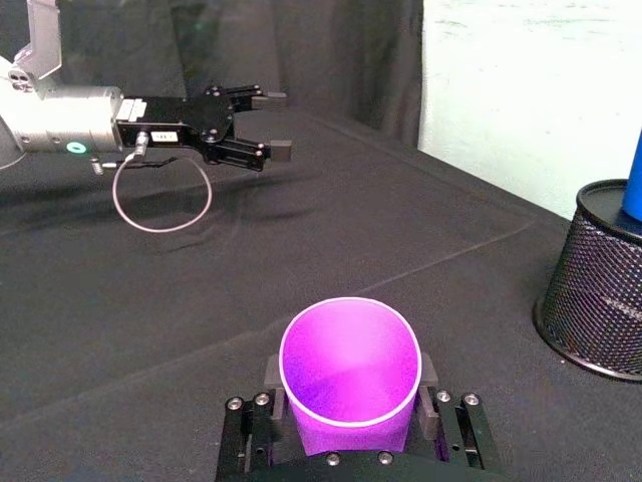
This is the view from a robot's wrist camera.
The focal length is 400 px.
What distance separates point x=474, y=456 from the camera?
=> It's 12.3 cm away.
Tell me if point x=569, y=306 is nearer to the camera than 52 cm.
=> yes
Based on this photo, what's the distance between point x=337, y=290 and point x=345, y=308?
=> Approximately 16.0 cm.
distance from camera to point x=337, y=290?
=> Its depth is about 32.2 cm.
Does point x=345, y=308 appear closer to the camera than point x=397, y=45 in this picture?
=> yes
